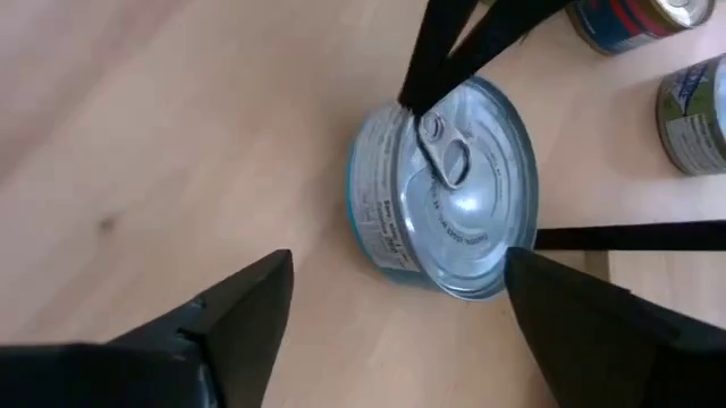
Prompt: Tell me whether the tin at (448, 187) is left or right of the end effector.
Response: Going by the photo, right.

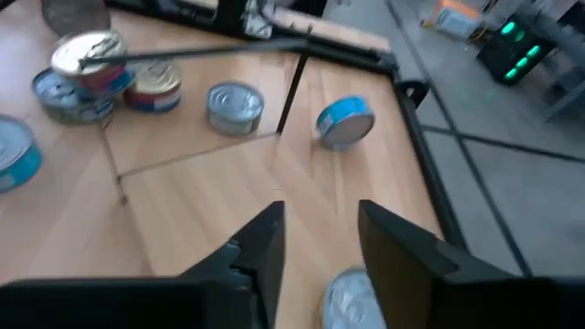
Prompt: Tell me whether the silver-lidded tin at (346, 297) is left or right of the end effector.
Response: Going by the photo, right.

